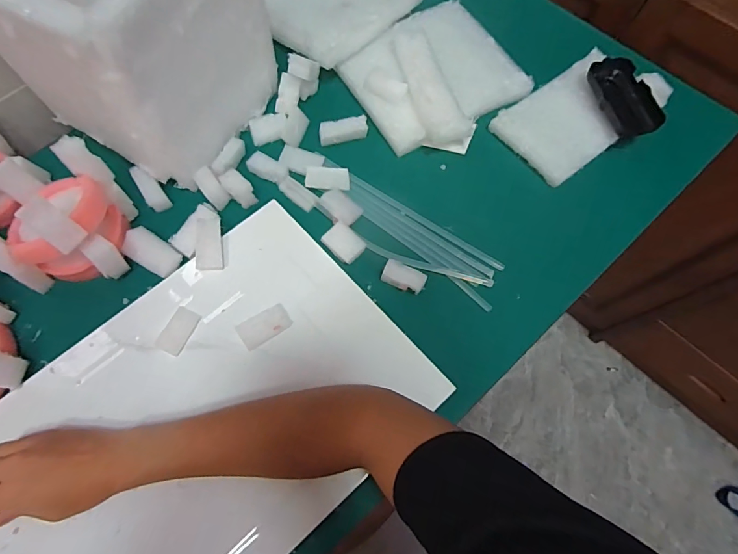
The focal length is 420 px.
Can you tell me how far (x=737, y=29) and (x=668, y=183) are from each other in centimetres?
23.5

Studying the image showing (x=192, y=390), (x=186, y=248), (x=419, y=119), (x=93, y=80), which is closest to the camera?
(x=93, y=80)

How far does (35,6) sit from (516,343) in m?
0.530

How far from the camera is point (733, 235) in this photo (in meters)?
0.811

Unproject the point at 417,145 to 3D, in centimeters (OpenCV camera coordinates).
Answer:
(6.0, -16.8, 54.8)

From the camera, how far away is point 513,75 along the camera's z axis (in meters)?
0.583

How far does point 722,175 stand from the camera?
31.12 inches

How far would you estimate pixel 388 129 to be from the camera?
0.549m

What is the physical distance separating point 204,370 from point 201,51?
32.3 cm

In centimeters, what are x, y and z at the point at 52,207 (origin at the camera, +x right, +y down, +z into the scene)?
(-30.2, -6.7, 37.7)

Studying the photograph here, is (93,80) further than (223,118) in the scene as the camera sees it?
No

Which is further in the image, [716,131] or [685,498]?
[685,498]

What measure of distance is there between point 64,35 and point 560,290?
521 millimetres

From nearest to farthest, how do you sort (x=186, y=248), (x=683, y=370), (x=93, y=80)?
(x=93, y=80)
(x=186, y=248)
(x=683, y=370)

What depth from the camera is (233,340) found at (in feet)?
1.426

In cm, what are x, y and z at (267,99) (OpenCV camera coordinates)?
(-13.7, -24.0, 56.0)

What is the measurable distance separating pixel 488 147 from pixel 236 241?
340mm

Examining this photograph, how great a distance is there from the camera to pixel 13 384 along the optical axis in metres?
0.407

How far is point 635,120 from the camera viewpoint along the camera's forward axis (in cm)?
54.4

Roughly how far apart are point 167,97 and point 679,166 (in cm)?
59.3

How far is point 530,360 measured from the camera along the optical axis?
1.250 meters

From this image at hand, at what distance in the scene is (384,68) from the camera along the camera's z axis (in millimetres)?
559

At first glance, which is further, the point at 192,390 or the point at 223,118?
the point at 223,118
